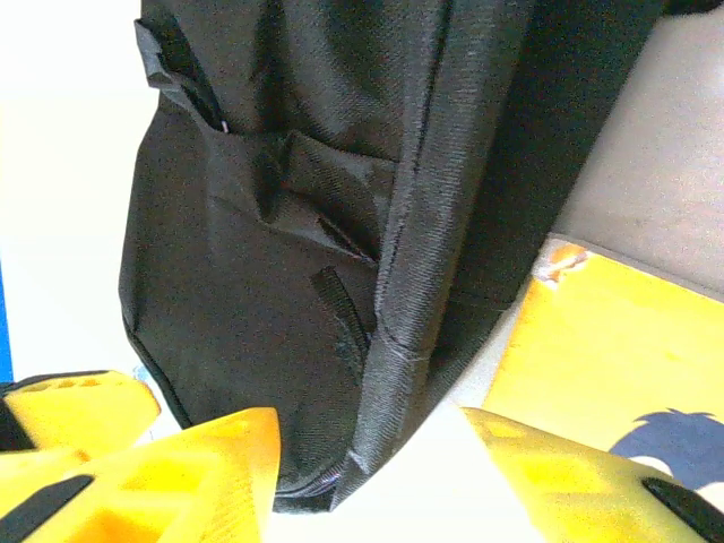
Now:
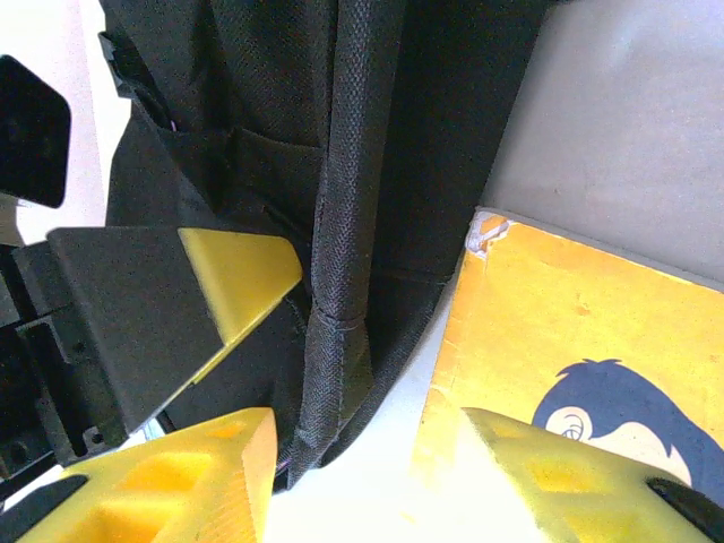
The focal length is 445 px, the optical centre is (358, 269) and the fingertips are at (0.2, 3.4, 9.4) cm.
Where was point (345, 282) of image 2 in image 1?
[425, 312]
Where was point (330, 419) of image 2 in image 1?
[386, 446]
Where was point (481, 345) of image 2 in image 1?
[544, 379]
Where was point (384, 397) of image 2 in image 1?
[425, 419]
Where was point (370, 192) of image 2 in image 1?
[457, 218]
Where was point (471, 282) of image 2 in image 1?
[536, 312]
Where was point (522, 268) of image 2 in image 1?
[600, 304]
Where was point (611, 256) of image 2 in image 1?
[711, 300]
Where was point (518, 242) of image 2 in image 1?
[597, 276]
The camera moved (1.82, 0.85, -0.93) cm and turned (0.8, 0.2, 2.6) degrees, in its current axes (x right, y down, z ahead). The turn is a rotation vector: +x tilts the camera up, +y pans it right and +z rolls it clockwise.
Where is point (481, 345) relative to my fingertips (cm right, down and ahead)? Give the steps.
In image 1: (544, 379)
Lens distortion: small
Without the rotation = (544, 379) rotated by (-0.8, -0.2, -2.6) degrees = (548, 377)
Disparity in x = 548 - 481 = 67 px
Pixels from centre = 548 - 358 = 190 px
Depth = (focal length · move right - pixels from centre · move ahead) / disparity = (445 · 1.82 - 190 · (-0.93)) / 67 = (809.9 - (-176.7)) / 67 = 986.6 / 67 = 14.7 cm
Right of the camera = (x - centre x) · depth / focal length = (481 - 358) · 14.7 / 445 = 4.1 cm
Down from the camera = (y - centre y) · depth / focal length = (345 - 269) · 14.7 / 445 = 2.5 cm
From the fingertips = (right, down, depth) - fingertips = (4.1, 2.5, 14.7) - (0.2, 3.4, 9.4) = (3.9, -0.9, 5.3) cm
Between the fingers? no
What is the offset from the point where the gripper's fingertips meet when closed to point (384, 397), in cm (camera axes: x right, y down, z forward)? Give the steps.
In image 1: (425, 419)
Lens distortion: small
Without the rotation = (425, 419) rotated by (-0.8, -0.2, -2.6) degrees = (431, 423)
Disparity in x = 431 - 384 = 47 px
Pixels from centre = 431 - 358 = 73 px
Depth = (focal length · move right - pixels from centre · move ahead) / disparity = (445 · 1.82 - 73 · (-0.93)) / 47 = (809.9 - (-67.89)) / 47 = 877.79 / 47 = 18.7 cm
Right of the camera = (x - centre x) · depth / focal length = (384 - 358) · 18.7 / 445 = 1.1 cm
Down from the camera = (y - centre y) · depth / focal length = (397 - 269) · 18.7 / 445 = 5.4 cm
From the fingertips = (right, down, depth) - fingertips = (1.1, 5.4, 18.7) - (0.2, 3.4, 9.4) = (0.9, 2.0, 9.3) cm
Between the fingers? no
